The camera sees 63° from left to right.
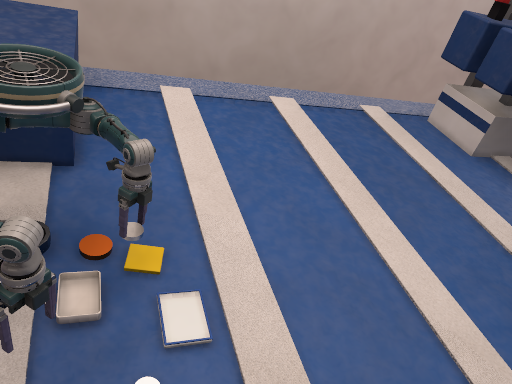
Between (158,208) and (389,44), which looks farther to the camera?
(389,44)

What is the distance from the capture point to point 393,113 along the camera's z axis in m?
2.680

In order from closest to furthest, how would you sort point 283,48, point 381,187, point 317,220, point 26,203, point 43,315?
point 43,315 → point 26,203 → point 317,220 → point 381,187 → point 283,48

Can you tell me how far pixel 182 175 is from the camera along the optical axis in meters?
1.604

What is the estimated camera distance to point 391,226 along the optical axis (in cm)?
162.9

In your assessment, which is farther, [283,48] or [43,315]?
[283,48]

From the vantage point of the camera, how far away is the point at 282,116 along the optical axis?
7.344 ft

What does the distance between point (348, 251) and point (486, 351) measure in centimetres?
49.8

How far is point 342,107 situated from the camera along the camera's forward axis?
2545 mm

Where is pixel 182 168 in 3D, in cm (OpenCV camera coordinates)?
(-28.9, -9.2, 164.2)

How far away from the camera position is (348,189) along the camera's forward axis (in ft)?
5.834

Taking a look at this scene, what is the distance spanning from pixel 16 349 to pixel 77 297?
182 mm

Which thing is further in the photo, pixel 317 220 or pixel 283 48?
pixel 283 48

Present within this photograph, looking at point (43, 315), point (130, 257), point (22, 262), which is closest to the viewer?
point (22, 262)

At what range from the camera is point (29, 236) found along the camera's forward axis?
25.03 inches

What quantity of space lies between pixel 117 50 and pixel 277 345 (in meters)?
2.613

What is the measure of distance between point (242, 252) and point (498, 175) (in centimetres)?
170.5

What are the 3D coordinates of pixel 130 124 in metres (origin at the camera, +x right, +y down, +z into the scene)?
(-0.547, -0.294, 1.821)

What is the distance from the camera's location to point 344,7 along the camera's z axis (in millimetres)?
3309

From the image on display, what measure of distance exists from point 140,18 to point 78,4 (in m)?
0.399

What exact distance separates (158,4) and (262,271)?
2346mm

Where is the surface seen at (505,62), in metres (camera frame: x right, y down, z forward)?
(1.266, -0.657, 2.121)

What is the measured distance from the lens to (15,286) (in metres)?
0.669
